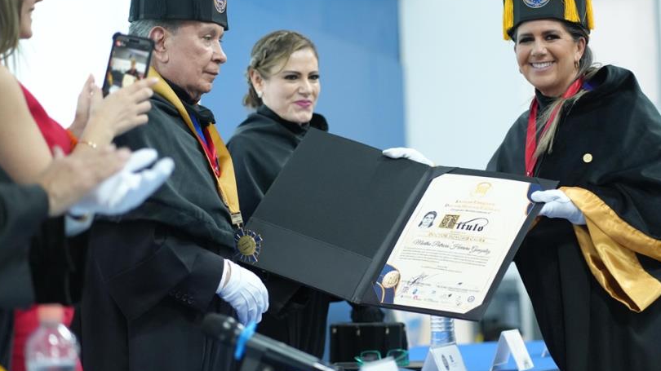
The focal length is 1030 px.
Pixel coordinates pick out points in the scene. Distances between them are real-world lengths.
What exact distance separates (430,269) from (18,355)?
1323mm

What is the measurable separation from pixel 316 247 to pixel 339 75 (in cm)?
455

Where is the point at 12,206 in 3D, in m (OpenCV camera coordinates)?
(-0.53, 0.04, 1.74)

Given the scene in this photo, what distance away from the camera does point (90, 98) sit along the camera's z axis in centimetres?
260

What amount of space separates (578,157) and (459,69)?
221 inches

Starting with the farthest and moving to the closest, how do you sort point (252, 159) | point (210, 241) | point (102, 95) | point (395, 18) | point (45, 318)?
point (395, 18), point (252, 159), point (210, 241), point (102, 95), point (45, 318)

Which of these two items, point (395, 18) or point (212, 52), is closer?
point (212, 52)

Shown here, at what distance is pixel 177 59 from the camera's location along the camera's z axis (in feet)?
10.8

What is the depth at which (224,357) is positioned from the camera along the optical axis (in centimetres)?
313

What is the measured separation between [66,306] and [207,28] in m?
1.52

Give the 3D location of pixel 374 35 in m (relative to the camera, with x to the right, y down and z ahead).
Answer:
(0.36, -1.23, 8.45)

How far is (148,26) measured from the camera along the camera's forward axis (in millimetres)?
3307

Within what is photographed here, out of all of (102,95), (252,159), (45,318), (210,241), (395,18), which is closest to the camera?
(45,318)

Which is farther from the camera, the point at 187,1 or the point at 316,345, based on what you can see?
the point at 316,345

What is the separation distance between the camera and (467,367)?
3606 millimetres

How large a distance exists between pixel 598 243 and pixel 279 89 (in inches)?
67.1

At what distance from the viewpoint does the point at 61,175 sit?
1.82m

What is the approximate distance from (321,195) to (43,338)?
1.70 metres

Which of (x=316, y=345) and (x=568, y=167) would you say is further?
(x=316, y=345)

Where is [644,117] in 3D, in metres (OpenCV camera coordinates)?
(1.04, -0.23, 3.39)

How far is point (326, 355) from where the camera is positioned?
22.3 ft

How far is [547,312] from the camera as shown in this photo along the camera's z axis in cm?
341

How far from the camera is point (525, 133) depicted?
367 cm
